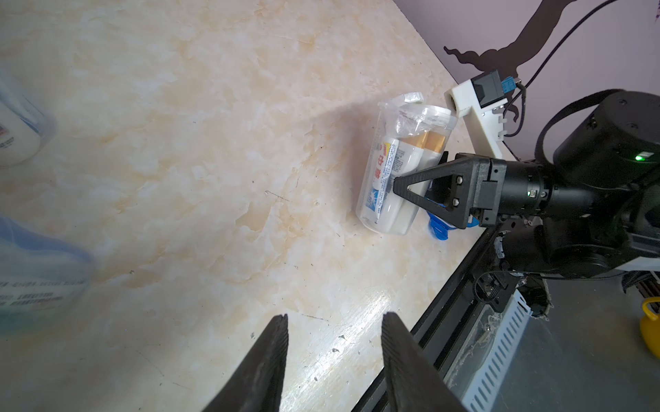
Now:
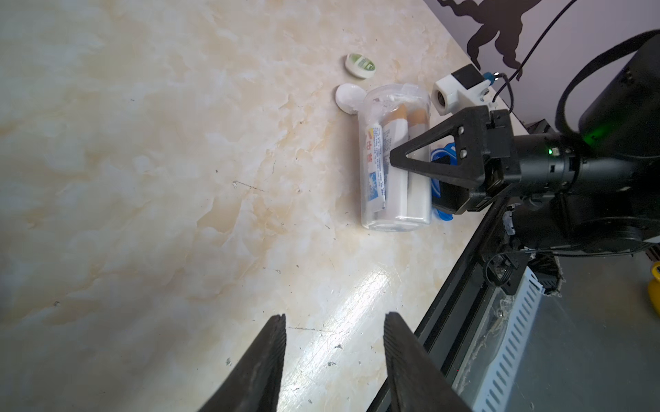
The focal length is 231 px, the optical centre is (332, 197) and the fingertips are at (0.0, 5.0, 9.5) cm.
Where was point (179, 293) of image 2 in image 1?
[219, 275]
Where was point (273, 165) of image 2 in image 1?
[297, 180]
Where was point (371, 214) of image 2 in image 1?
[375, 226]
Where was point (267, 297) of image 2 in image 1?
[286, 287]
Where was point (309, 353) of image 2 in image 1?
[317, 338]
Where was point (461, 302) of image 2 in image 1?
[452, 314]
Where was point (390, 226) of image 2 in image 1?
[391, 240]
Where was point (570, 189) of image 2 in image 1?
[543, 211]
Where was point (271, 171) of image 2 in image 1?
[295, 185]
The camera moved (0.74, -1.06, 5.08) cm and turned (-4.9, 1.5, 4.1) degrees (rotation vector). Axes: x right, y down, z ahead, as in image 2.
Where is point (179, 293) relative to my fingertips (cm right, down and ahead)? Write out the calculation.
Same point in image 1: (219, 275)
Lens distortion: small
Corrected for the turn = (219, 275) rotated by (4.9, -1.5, -4.1) degrees = (220, 262)
Shift in x = 220 - 179 = 41 px
Pixels from centre = 220 - 332 = -112 px
Depth = (focal length · move right - pixels from centre · move ahead) / shift = (231 · 0.74 - (-112) · 5.08) / 41 = (170.94 - (-568.96)) / 41 = 739.9 / 41 = 18.0 cm
Right of the camera ≈ -11.9 cm
Down from the camera ≈ 7.0 cm
From the fingertips = (right, down, depth) - fingertips = (-11.9, 7.0, 18.0) - (0.0, 5.0, 9.5) = (-11.9, 2.0, 8.5) cm
Is that point where the fingertips would close? no
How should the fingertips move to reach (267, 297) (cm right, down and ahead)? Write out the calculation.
Same point in image 1: (286, 287)
Lens distortion: small
Corrected for the turn = (286, 287) rotated by (4.9, -1.5, -4.1) degrees = (287, 268)
Shift in y = 268 - 297 = -29 px
Pixels from centre = 268 - 197 = 71 px
Depth = (focal length · move down - pixels from centre · move ahead) / shift = (231 · (-1.06) - 71 · 5.08) / (-29) = (-244.86 - 360.68) / (-29) = -605.54 / (-29) = 20.9 cm
Right of the camera ≈ -5.9 cm
Down from the camera ≈ 8.5 cm
From the fingertips = (right, down, depth) - fingertips = (-5.9, 8.5, 20.9) - (0.0, 5.0, 9.5) = (-5.9, 3.5, 11.4) cm
Is that point where the fingertips would close? no
